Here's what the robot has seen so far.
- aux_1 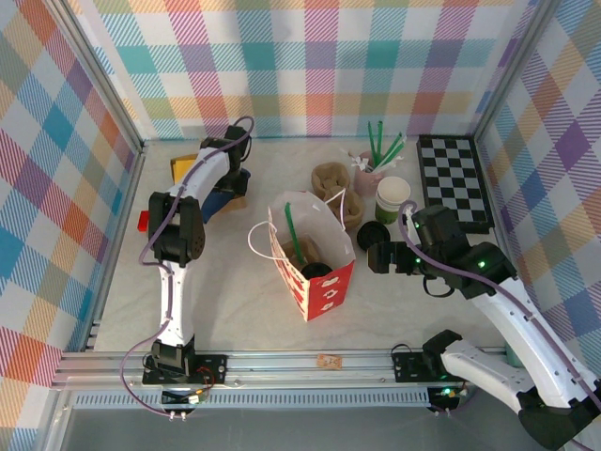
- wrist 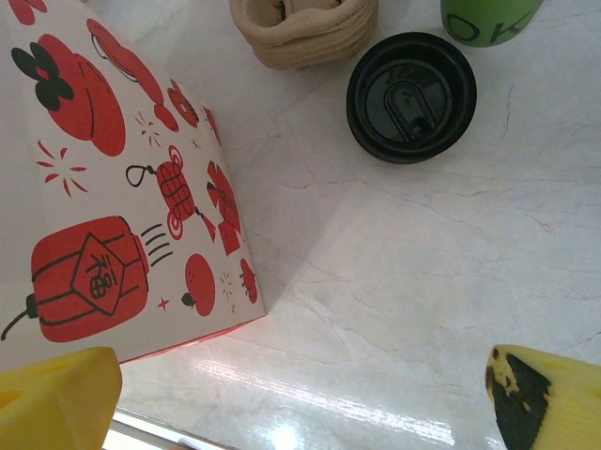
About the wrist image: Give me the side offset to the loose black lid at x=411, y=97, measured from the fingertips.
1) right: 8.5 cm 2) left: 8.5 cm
1
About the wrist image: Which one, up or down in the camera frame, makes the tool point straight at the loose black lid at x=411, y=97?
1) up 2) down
1
